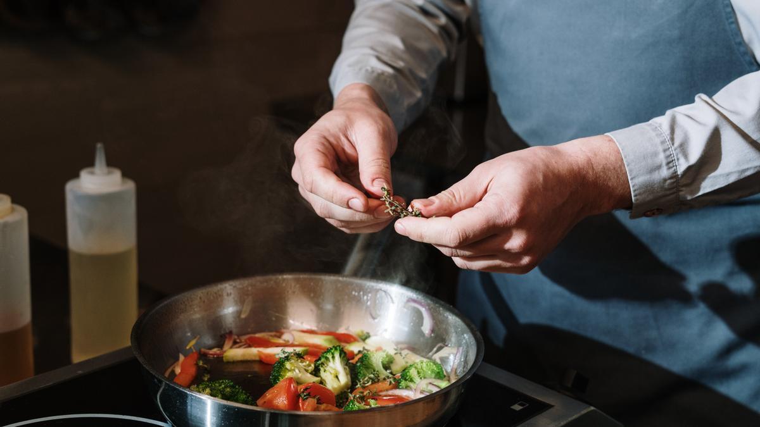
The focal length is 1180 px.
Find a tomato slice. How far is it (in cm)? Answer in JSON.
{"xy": [335, 334], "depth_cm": 105.0}
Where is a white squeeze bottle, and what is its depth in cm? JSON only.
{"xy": [101, 258], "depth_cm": 110.8}
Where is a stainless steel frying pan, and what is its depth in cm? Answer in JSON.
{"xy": [296, 314], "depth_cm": 106.8}
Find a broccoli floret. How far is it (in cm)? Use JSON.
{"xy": [224, 391], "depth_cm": 91.3}
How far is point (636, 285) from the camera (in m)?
1.171
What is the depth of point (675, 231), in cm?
114.1
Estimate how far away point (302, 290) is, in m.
1.061
